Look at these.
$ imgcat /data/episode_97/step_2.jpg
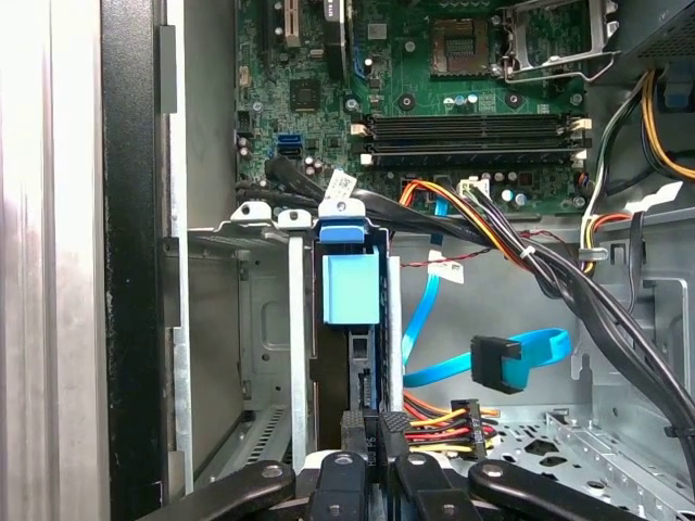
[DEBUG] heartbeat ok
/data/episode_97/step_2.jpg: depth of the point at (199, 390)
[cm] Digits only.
21.8

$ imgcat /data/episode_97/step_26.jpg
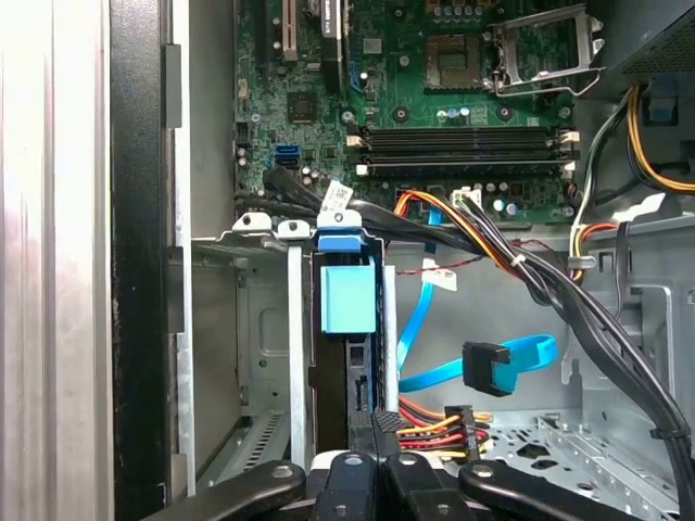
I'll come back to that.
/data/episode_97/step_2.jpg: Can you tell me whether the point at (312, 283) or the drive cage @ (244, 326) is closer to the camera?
point at (312, 283)

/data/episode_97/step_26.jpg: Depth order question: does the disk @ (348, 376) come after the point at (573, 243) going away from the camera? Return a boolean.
False

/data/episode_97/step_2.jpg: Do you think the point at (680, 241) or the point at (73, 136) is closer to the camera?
point at (680, 241)

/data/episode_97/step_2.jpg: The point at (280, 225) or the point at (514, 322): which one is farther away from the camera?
point at (514, 322)

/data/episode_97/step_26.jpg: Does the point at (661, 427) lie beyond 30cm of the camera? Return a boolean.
False

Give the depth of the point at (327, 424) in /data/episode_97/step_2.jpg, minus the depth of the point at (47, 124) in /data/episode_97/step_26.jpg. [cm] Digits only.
-16.8

